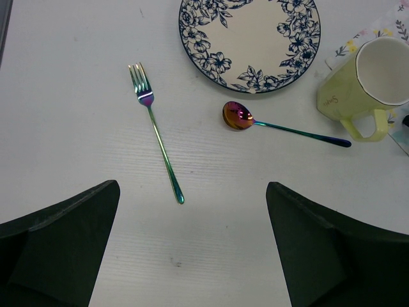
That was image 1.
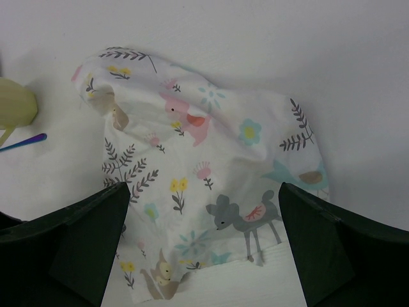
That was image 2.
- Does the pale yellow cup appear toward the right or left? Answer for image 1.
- Right.
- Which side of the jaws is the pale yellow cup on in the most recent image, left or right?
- Left.
